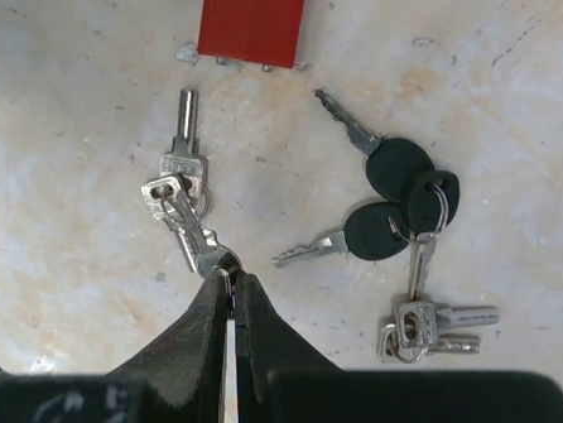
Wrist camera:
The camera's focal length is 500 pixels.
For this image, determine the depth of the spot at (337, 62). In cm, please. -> 18.2 centimeters
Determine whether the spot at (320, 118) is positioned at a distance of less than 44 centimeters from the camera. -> yes
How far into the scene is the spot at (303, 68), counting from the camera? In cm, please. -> 18.3 centimeters
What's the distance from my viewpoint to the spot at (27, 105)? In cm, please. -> 19.0 centimeters
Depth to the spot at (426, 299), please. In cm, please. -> 20.1 centimeters
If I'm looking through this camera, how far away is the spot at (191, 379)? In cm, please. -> 7.2 centimeters
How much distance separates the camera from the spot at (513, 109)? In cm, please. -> 18.4 centimeters
